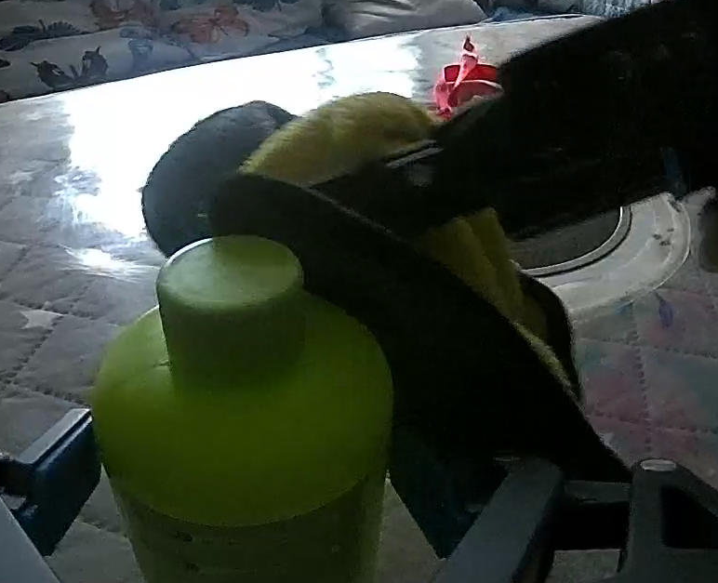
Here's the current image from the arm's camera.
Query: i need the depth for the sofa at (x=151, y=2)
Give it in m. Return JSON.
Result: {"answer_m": 1.674}
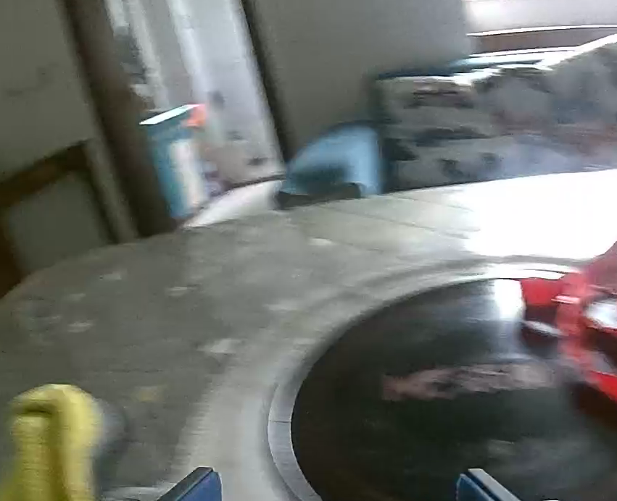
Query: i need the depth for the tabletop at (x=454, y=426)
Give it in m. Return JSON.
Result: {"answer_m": 0.241}
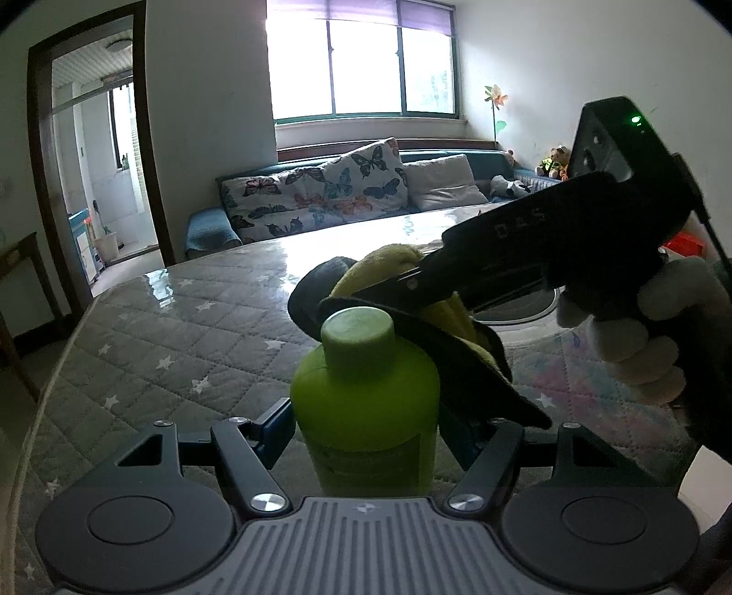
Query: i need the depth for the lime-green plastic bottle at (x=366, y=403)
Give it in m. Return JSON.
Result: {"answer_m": 0.103}
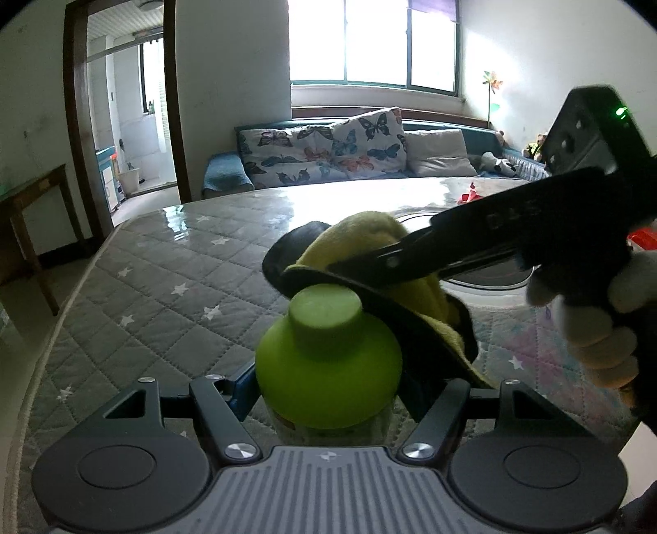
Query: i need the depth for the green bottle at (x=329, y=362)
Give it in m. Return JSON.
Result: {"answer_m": 0.103}
